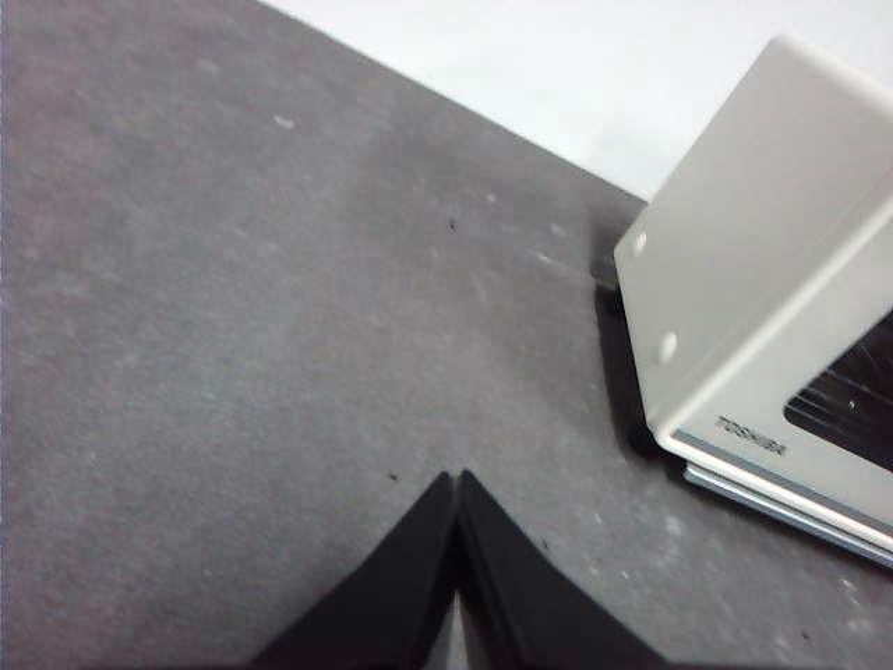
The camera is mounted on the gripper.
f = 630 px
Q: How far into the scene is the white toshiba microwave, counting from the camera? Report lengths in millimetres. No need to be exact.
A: That's 299 millimetres.
